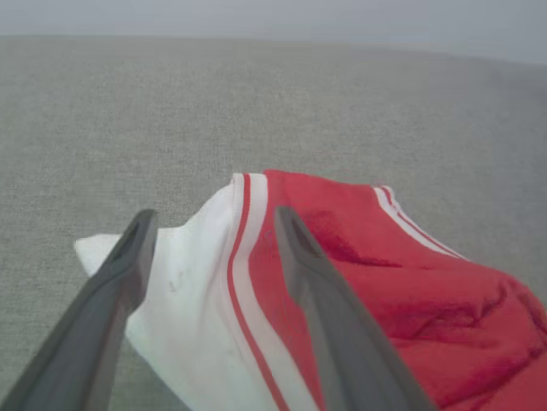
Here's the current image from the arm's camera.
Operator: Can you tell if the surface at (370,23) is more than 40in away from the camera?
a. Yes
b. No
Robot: b
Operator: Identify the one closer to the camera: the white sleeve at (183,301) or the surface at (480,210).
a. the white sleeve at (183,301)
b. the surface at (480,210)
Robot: a
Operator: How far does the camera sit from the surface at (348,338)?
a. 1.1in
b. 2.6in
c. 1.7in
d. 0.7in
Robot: b
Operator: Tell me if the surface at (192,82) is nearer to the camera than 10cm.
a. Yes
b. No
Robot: b
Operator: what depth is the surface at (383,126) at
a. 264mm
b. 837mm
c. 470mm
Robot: a
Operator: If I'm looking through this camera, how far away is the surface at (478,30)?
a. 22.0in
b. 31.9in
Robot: a
